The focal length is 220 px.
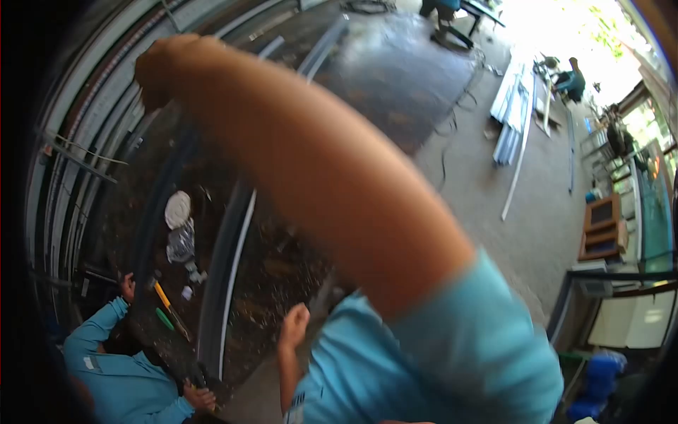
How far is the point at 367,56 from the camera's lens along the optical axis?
87.1cm

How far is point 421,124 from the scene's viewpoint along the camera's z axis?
0.741 meters

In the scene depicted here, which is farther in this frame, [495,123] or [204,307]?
[495,123]

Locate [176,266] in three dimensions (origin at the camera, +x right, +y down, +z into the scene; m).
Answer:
(-0.623, 0.199, 0.528)

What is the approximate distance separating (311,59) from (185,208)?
771mm

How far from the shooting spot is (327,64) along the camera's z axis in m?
0.850

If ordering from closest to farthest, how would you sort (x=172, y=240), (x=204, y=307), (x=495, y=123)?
1. (x=204, y=307)
2. (x=172, y=240)
3. (x=495, y=123)

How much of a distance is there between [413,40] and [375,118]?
719 mm

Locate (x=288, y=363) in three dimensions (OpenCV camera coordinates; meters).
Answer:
(-0.152, 0.337, 0.366)

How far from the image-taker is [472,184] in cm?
151.0

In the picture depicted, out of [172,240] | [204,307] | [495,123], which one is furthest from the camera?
[495,123]

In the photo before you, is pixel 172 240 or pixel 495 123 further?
pixel 495 123

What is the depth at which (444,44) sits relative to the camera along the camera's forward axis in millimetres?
951

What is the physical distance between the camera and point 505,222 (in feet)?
4.722

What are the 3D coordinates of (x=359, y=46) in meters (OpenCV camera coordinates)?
(0.001, -0.843, 0.905)

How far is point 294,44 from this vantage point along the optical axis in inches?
34.11

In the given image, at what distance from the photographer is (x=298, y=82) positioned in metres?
0.105

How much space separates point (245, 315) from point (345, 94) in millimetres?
861

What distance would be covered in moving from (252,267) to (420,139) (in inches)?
27.37

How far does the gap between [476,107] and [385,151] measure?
2.173 m

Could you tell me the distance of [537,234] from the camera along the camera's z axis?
1475 millimetres

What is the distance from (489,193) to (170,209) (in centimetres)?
195.2
